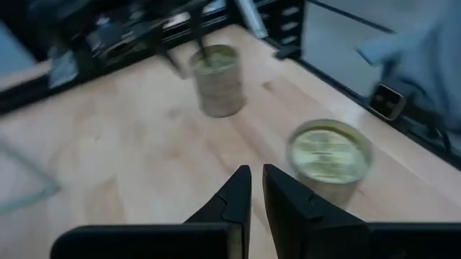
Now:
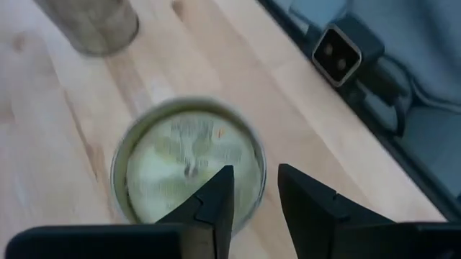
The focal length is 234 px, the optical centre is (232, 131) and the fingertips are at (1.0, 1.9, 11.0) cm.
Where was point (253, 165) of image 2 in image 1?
[359, 154]
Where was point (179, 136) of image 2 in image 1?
[311, 142]
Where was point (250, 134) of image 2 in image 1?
[352, 137]
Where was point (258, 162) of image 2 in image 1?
[363, 149]
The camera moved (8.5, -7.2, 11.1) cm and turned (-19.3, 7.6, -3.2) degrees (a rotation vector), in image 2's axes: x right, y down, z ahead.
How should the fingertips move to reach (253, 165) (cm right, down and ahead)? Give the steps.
Same point in image 1: (359, 154)
Lens distortion: small
With the camera's turn undone = (359, 154) rotated by (19.3, -7.6, 3.2) degrees = (324, 81)
Parallax in y = 81 - 165 = -84 px
Pixels from centre = 81 - 131 = -50 px
Depth = (focal length * move down - pixels from centre * move ahead) / parallax = (234 * (-7.2) - (-50) * 11.1) / (-84) = (-1684.8 - (-555)) / (-84) = -1129.8 / (-84) = 13.4 cm
Right of the camera = (x - centre x) * depth / focal length = (253 - 232) * 13.4 / 234 = 1.2 cm
Down from the camera = (y - centre y) * depth / focal length = (165 - 131) * 13.4 / 234 = 1.9 cm
From the fingertips = (right, down, depth) - fingertips = (1.2, 1.9, 13.4) - (1.0, 1.9, 11.0) = (0.2, 0.0, 2.4) cm
Would closing now pinch that exact spot? no
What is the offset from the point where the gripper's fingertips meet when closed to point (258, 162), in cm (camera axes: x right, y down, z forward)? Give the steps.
Same point in image 1: (363, 149)
Lens distortion: small
With the camera's turn undone = (363, 149) rotated by (19.3, -7.6, 3.2) degrees = (328, 76)
Parallax in y = 76 - 162 = -86 px
Pixels from centre = 76 - 131 = -55 px
Depth = (focal length * move down - pixels from centre * move ahead) / parallax = (234 * (-7.2) - (-55) * 11.1) / (-86) = (-1684.8 - (-610.5)) / (-86) = -1074.3 / (-86) = 12.5 cm
Right of the camera = (x - centre x) * depth / focal length = (258 - 232) * 12.5 / 234 = 1.4 cm
Down from the camera = (y - centre y) * depth / focal length = (162 - 131) * 12.5 / 234 = 1.7 cm
From the fingertips = (right, down, depth) - fingertips = (1.4, 1.7, 12.5) - (1.0, 1.9, 11.0) = (0.4, -0.2, 1.5) cm
Would closing now pinch that exact spot? maybe
